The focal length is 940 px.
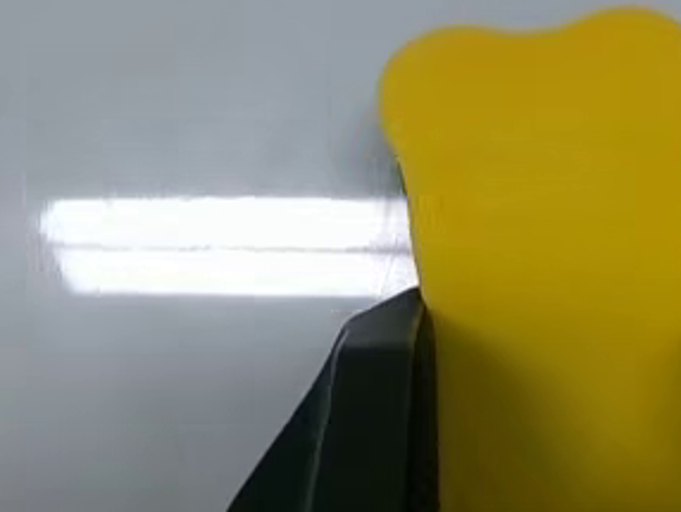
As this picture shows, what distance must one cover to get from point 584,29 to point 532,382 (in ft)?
0.124

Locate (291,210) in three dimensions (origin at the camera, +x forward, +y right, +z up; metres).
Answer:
(0.120, -0.006, 0.006)

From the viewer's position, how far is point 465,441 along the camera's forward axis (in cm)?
9.2

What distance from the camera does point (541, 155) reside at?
9.5cm

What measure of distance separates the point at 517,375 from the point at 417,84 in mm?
33

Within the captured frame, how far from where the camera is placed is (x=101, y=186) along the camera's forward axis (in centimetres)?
12.7

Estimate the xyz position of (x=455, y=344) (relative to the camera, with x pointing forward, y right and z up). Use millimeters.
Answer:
(93, 12, -9)

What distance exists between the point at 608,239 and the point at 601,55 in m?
0.020

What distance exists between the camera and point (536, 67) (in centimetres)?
9.7

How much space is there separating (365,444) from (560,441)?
2.7cm

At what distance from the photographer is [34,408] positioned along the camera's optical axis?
12.4cm

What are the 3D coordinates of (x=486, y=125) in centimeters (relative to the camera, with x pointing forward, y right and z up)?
(9.7, 1.5, 1.4)

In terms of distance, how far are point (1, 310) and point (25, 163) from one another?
0.065 feet

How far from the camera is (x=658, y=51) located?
9.5cm

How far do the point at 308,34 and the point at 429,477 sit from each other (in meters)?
0.064

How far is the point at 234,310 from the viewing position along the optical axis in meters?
0.119

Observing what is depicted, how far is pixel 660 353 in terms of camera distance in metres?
0.088

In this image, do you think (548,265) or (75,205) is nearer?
(548,265)

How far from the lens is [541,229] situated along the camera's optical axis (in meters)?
0.093
